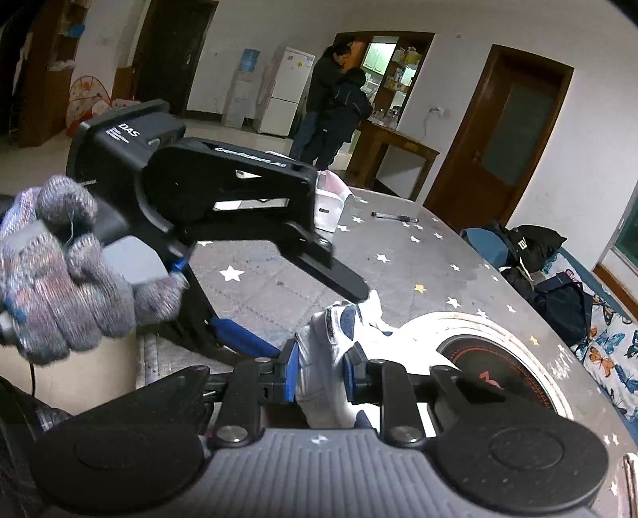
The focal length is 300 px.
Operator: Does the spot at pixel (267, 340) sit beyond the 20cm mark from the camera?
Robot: yes
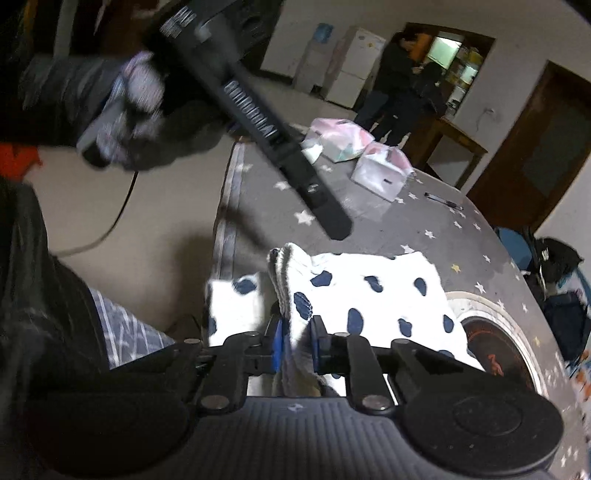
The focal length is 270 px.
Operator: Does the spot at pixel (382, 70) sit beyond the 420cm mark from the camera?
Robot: no
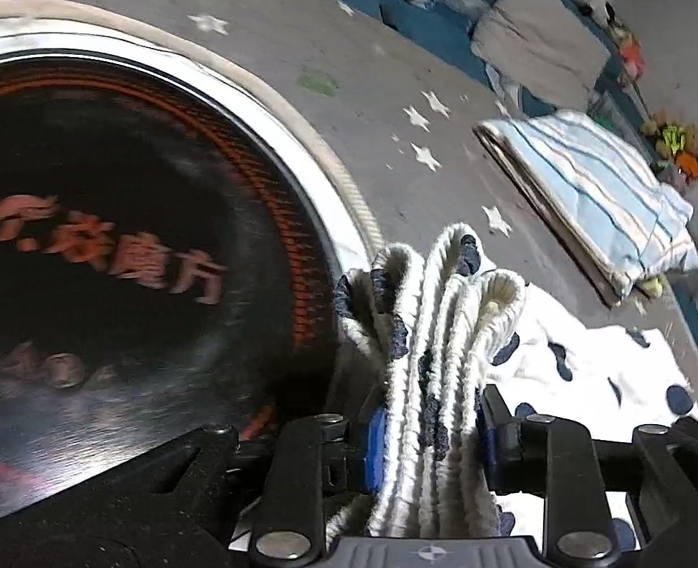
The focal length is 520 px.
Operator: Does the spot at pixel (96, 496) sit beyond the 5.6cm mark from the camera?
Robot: yes
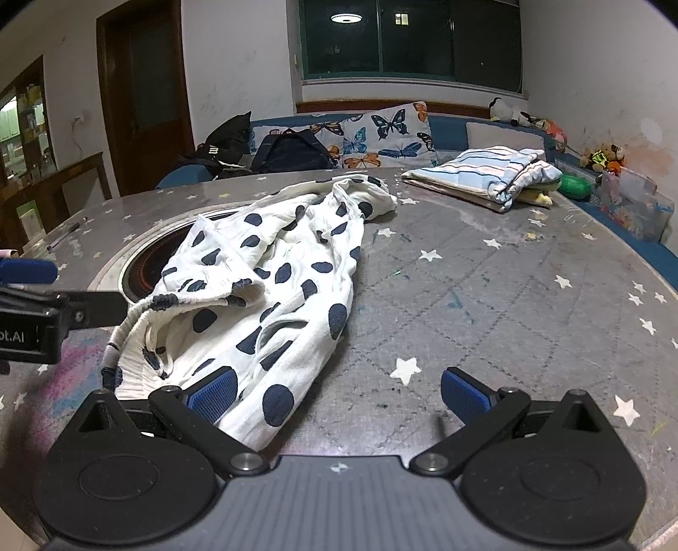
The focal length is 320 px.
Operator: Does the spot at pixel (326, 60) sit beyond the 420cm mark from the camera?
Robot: no
